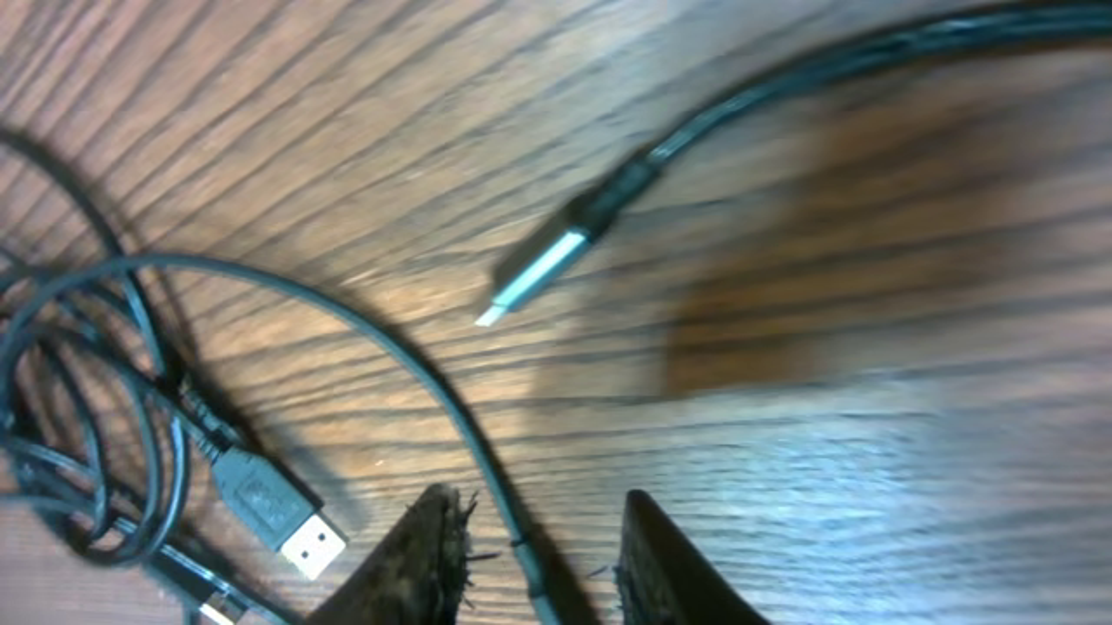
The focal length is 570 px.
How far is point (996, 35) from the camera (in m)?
0.074
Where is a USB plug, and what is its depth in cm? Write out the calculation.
Position in the image: (275, 509)
Endpoints: (222, 455), (329, 562)
Size in pixels = √((329 − 222)² + (562 − 455)²) = 151 px
Physical size ≈ 4.6 cm
Distance from the camera = focal length × physical size / size in pixels = 570 × 4.6 / 151 = 17.4 cm
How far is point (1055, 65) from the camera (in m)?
0.074
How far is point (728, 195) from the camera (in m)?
0.094
